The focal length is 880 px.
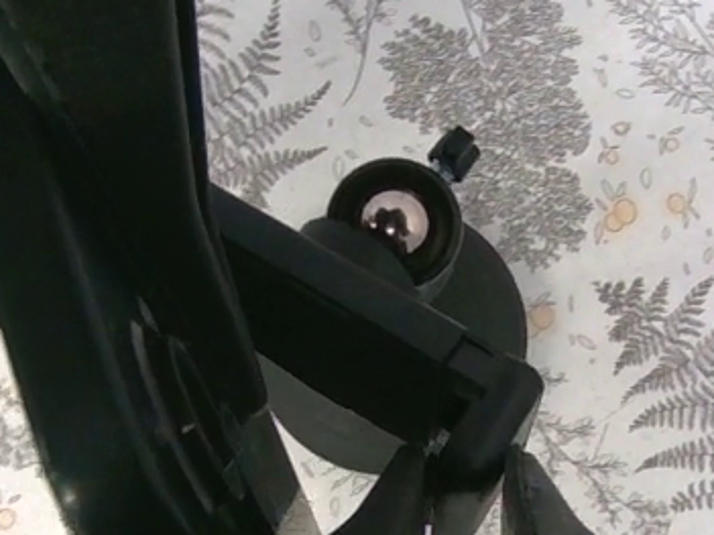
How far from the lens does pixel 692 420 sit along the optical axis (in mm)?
367

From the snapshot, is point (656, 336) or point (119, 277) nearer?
point (119, 277)

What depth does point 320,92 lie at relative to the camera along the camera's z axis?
15.23 inches

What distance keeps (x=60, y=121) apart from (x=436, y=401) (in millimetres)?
79

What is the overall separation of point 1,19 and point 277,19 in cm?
32.5

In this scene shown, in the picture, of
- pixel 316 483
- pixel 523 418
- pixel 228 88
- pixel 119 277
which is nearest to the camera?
pixel 119 277

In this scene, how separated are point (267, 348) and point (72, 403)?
0.294 ft

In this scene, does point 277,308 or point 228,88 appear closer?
point 277,308

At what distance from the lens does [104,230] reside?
94 millimetres

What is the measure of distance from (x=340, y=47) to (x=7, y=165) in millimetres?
323

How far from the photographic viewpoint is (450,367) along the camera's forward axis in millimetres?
142

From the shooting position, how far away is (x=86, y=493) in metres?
0.066

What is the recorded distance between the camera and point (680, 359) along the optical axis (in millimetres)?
370

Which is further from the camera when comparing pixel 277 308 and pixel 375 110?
pixel 375 110

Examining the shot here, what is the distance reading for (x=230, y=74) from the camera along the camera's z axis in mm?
388

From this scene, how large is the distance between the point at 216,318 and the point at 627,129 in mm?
314

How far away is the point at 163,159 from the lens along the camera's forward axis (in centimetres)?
9.3

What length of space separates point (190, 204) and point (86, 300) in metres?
0.027

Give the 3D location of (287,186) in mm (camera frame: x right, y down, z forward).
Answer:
(-28, -33, 381)

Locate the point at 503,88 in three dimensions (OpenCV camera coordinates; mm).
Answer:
(65, -77, 387)

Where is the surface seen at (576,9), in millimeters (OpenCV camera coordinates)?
(98, -114, 393)

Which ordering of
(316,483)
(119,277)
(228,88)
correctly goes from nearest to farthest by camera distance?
(119,277), (316,483), (228,88)

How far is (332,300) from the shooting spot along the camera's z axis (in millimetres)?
150
